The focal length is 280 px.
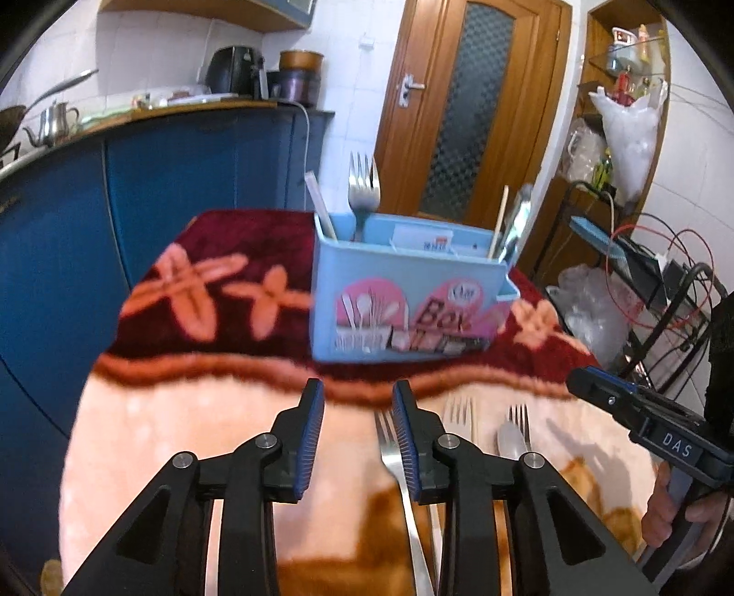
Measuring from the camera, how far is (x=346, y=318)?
20.7 cm

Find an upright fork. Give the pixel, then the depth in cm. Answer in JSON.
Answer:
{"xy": [364, 188], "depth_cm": 21.0}

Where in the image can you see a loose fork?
(399, 468)

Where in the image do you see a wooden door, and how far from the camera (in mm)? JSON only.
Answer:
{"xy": [473, 115], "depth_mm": 1043}

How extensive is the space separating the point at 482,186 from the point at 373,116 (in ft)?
2.21

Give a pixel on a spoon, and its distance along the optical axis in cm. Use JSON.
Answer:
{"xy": [509, 438], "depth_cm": 18.5}

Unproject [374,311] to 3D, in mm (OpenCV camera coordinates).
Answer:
(10, -2, 205)

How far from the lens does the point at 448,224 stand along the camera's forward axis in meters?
0.24

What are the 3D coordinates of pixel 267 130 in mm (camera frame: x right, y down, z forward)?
(-337, -664, 831)

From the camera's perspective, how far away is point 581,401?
232mm

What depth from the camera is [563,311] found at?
47.2cm

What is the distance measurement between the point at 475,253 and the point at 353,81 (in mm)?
1424

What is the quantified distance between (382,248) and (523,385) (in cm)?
19.6

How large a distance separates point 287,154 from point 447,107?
2.580 feet

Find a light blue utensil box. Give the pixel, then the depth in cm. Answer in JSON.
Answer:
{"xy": [404, 294], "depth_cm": 19.9}

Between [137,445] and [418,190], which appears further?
[418,190]

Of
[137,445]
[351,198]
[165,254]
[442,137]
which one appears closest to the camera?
[137,445]

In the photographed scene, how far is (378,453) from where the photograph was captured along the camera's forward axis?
6.84 inches

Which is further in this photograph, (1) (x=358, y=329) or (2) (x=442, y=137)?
(2) (x=442, y=137)

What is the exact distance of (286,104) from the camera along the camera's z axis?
93.4cm

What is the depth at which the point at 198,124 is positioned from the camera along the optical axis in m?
0.52

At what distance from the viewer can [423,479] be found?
6.6cm
